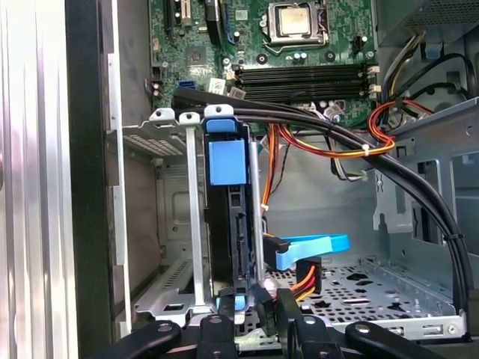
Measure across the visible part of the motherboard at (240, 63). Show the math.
True span ≈ 24.2 cm
Edge pixels: (151, 63), (373, 63)
Apparent span = 373 − 151 = 222 px
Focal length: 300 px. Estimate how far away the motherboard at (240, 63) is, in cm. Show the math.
Depth = focal length × true span / apparent span = 300 × 24.2 / 222 = 32.7 cm
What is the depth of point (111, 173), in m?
0.164
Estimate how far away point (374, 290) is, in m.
0.241
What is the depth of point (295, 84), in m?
0.317
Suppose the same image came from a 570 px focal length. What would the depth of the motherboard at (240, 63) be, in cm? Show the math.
Depth = focal length × true span / apparent span = 570 × 24.2 / 222 = 62.1 cm
